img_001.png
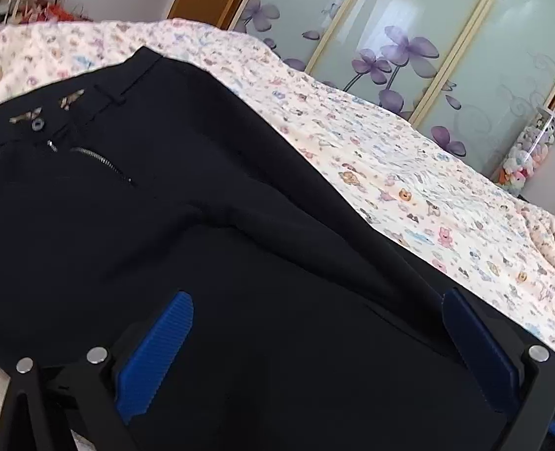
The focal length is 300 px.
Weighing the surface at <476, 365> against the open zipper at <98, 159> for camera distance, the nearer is the surface at <476, 365>.
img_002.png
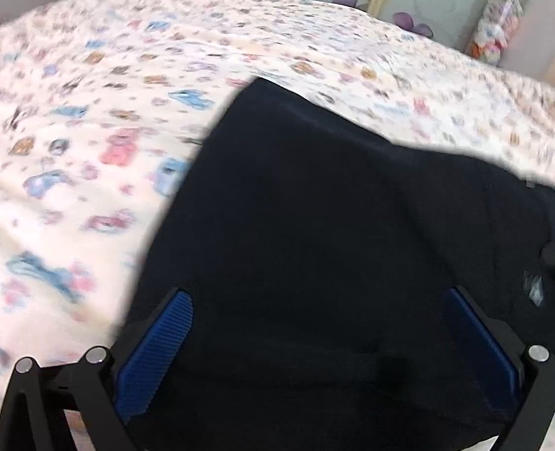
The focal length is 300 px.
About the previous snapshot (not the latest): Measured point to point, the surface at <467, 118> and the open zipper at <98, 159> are 230.9 centimeters apart.
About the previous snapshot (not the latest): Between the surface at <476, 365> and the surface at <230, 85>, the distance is 64.1 centimeters.
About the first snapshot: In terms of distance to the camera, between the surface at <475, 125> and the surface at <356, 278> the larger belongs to the surface at <475, 125>.
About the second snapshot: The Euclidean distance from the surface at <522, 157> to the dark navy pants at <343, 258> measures 47.5 centimeters.
